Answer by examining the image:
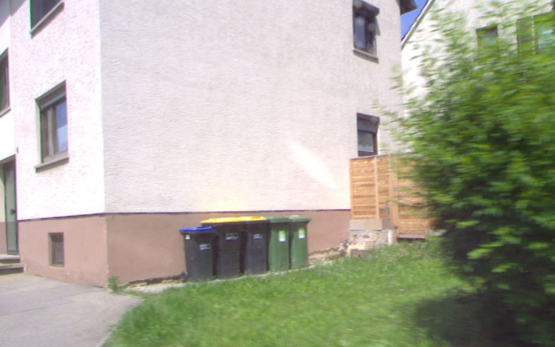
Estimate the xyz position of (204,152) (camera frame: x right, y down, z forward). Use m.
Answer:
(-1.34, -0.37, 10.33)

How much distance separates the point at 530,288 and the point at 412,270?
5.54 metres

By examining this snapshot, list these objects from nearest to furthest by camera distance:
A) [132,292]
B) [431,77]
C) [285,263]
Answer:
[431,77], [132,292], [285,263]

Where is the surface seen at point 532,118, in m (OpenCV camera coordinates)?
(1.68, -0.35, 3.33)

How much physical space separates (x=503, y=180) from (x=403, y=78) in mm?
963

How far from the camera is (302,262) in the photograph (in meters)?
10.9

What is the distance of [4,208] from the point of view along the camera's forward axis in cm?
1486

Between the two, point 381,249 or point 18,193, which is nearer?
point 381,249

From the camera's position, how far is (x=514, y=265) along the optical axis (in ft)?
11.1

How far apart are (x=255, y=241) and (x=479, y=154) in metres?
6.84

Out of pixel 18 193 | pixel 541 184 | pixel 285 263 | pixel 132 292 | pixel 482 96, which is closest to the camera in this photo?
pixel 541 184

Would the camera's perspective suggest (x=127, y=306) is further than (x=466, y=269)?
Yes

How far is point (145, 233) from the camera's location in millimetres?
9391

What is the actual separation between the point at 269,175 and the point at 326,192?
71.2 inches

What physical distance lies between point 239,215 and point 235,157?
3.72ft

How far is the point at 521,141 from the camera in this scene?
11.2 feet

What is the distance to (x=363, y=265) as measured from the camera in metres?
10.2

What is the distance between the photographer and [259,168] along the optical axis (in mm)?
11253

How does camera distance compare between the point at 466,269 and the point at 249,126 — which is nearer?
the point at 466,269

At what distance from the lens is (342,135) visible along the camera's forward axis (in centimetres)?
1315

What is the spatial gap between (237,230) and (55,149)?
174 inches

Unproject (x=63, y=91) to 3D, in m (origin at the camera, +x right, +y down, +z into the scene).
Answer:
(-4.06, -1.50, 11.04)

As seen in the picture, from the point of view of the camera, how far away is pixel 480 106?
384cm
